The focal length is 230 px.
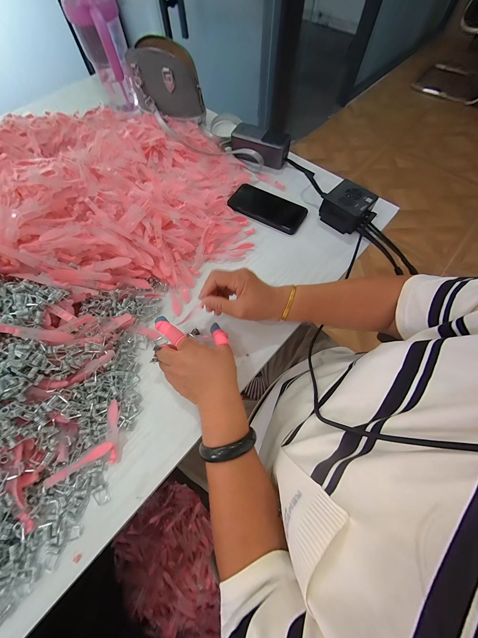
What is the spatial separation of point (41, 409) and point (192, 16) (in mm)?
2238

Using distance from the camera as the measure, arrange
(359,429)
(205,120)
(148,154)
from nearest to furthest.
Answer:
(359,429) < (148,154) < (205,120)

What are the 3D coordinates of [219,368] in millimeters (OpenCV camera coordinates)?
(-25, 64, 295)

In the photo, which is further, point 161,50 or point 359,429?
point 161,50

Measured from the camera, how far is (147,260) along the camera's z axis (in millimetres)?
391

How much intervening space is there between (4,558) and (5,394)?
0.593ft

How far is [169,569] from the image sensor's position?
2.341 feet

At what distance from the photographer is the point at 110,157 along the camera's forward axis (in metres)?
0.49

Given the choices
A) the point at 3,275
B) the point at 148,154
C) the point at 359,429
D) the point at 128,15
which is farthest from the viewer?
the point at 128,15

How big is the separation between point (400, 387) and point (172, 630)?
103.4 cm

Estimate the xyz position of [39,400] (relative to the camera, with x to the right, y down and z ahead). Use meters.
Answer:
(-0.254, 0.104, 0.291)

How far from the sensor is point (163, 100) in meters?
0.56

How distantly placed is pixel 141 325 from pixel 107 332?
53mm

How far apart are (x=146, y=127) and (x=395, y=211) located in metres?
0.59

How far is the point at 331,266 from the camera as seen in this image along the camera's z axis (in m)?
0.43

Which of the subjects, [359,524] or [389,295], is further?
[389,295]

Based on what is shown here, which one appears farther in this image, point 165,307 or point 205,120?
point 205,120

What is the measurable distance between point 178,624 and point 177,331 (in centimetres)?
96.9

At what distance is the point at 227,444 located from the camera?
0.871 feet

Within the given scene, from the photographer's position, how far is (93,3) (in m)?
0.47

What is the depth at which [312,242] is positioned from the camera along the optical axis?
457 mm

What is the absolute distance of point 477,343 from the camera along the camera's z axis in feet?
0.64

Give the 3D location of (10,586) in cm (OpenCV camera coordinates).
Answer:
(-25.2, 29.5, 25.2)
